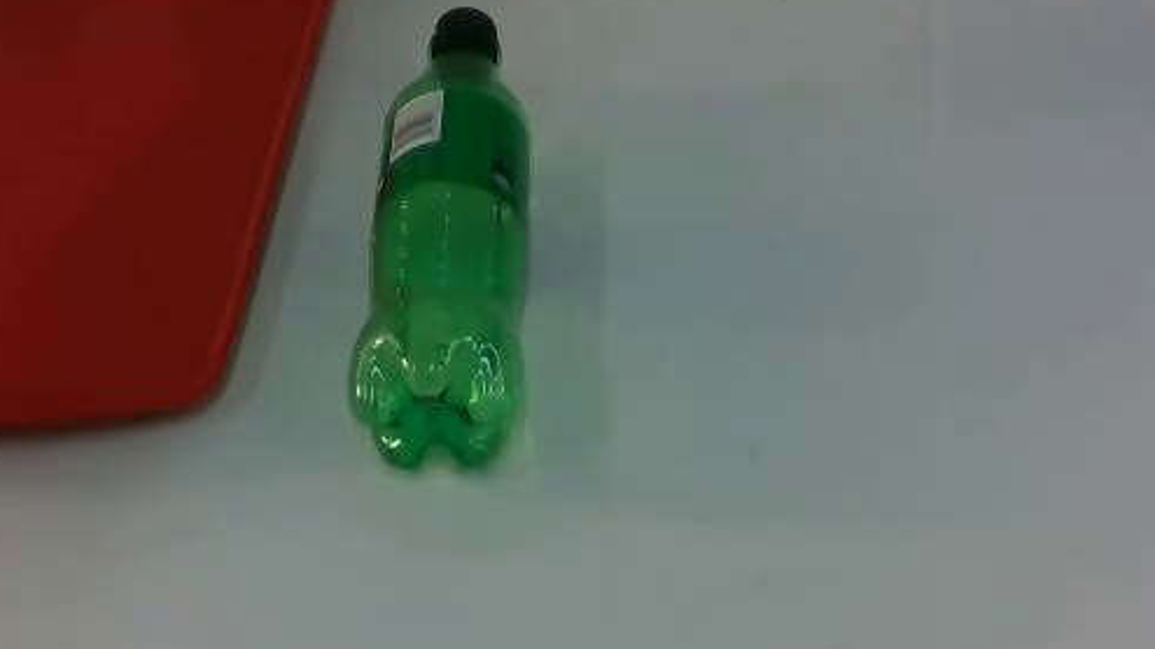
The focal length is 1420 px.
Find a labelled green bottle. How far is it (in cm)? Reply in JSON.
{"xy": [435, 367], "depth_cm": 48.0}
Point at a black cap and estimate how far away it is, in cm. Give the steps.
Location: (465, 33)
Edges: (436, 31), (496, 36)
Size in the image = √((496 - 436)² + (36 - 31)²) = 60 px
Real size ≈ 2.6 cm
Distance from the camera = focal length × real size / size in the image = 1420 × 2.6 / 60 = 61.5 cm
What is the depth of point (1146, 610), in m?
0.456
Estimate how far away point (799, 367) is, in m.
0.534
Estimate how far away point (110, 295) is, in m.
0.576
